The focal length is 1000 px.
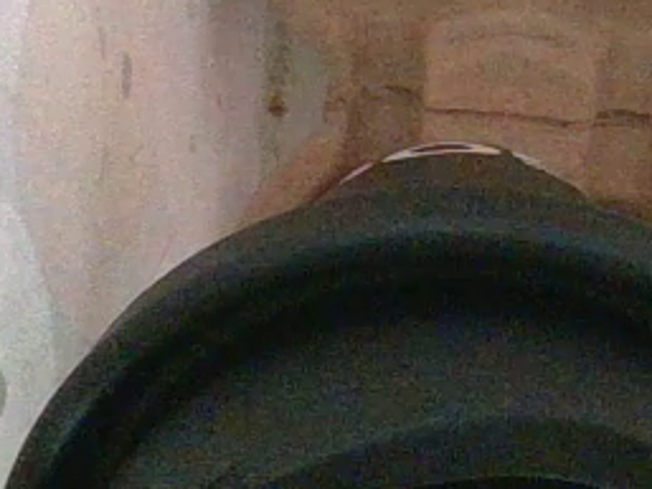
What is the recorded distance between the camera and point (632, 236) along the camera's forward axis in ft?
0.256

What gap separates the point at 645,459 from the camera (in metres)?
0.066

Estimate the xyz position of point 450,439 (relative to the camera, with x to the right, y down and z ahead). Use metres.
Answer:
(0.008, 0.013, 0.067)

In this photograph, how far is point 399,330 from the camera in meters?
0.077

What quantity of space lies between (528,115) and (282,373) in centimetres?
12.0

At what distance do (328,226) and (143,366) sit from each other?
20 millimetres

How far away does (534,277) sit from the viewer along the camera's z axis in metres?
0.079

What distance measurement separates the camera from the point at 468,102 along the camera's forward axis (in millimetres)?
186

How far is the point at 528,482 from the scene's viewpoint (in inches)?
2.77

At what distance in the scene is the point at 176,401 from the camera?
0.276ft

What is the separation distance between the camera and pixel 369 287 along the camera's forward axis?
0.081 meters

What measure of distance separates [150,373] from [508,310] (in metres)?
0.030

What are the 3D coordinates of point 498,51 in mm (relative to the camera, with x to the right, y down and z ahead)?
(32, -35, 182)

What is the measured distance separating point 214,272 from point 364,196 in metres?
0.014

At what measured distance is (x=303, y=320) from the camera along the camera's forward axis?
83mm

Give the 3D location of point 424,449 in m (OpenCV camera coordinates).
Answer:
(0.007, 0.014, 0.067)

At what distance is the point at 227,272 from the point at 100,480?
24 millimetres
